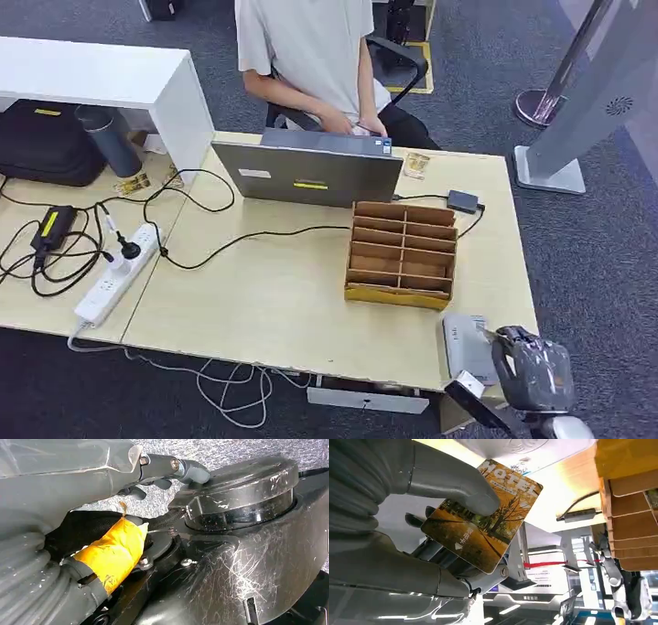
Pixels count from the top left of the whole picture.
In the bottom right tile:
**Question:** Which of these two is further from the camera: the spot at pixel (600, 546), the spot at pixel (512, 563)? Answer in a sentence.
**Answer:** The spot at pixel (600, 546) is the farther one.

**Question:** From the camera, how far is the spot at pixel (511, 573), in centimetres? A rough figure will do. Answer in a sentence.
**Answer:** The spot at pixel (511, 573) sits about 135 cm away.

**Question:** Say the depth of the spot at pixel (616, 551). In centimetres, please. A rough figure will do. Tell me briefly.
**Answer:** Roughly 24 cm.

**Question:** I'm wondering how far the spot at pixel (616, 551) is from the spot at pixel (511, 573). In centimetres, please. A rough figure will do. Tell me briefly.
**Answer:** ~115 cm

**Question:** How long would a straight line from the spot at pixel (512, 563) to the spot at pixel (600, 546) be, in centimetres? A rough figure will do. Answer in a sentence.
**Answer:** It comes to 101 cm.

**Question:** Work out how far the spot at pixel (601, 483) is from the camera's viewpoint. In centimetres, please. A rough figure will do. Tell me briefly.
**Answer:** About 16 cm.

